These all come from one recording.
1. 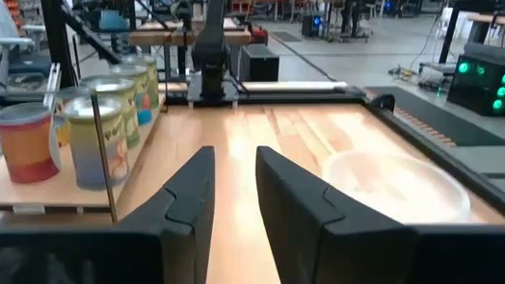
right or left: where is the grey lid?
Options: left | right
left
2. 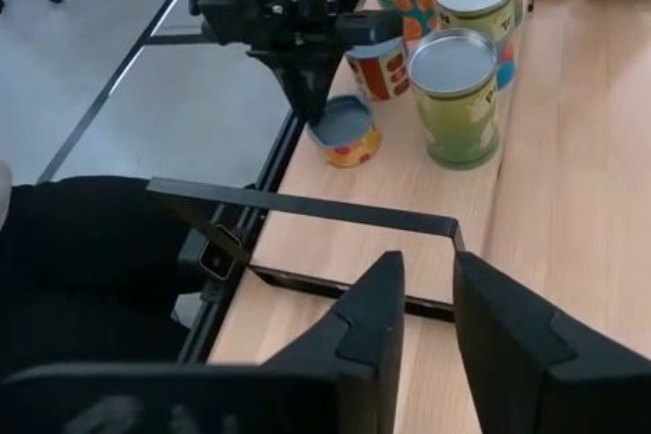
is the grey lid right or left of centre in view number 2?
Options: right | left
right
